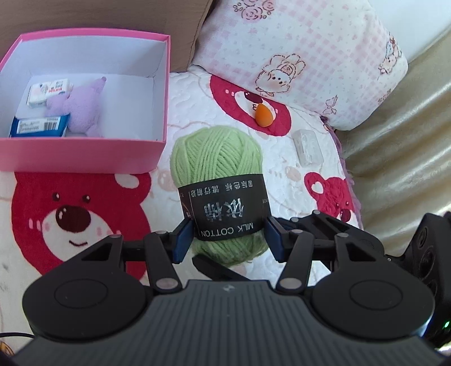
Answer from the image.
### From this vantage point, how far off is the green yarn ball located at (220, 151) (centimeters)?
13.9 cm

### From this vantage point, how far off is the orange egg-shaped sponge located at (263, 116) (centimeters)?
44.0 cm

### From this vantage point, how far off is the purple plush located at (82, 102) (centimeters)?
24.7 cm

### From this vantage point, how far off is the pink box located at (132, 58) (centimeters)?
30.3 cm

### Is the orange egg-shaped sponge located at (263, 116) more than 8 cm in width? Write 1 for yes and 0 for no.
0

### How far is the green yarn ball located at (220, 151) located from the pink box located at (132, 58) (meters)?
0.298 m

